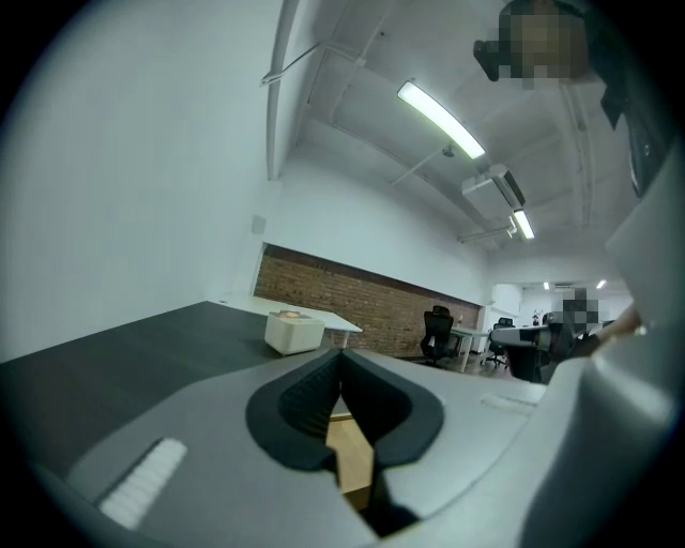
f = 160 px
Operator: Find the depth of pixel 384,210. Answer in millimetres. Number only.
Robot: 2492
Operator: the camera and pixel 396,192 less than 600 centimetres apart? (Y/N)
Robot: Y
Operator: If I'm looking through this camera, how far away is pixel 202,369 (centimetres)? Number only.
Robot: 28.2
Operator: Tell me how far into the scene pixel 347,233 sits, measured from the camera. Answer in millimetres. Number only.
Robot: 2235
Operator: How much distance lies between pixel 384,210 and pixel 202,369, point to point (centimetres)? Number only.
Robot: 276.0
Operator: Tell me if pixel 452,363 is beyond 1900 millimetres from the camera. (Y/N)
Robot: Y
